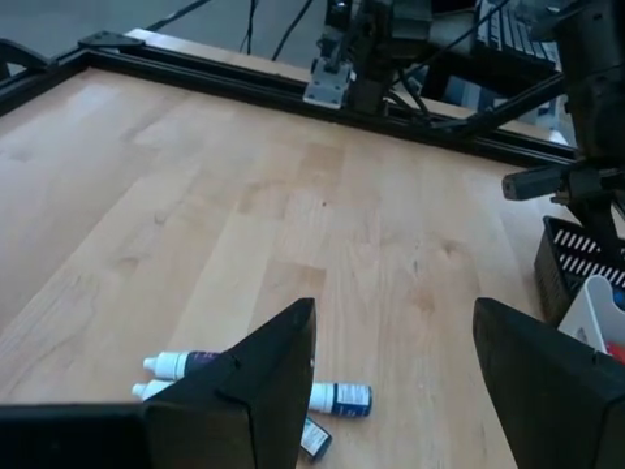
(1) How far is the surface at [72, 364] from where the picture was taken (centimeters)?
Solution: approx. 26.3cm
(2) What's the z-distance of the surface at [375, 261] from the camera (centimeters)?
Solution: approx. 37.3cm
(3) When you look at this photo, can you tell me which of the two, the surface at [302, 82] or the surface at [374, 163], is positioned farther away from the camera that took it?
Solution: the surface at [302, 82]
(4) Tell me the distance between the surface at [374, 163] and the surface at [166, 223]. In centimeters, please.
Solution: approx. 25.2cm
